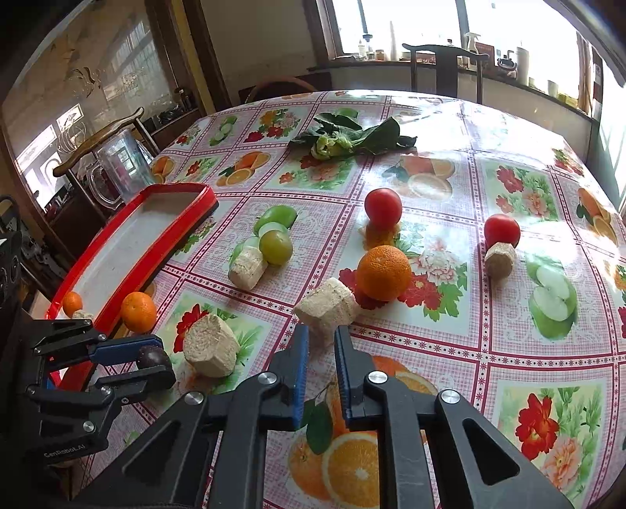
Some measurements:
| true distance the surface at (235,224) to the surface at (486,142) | 33.5cm. |
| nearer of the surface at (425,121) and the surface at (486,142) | The surface at (486,142). |
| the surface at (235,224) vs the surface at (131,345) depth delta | 11.5cm. |
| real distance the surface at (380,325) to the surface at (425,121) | 31.7cm. |
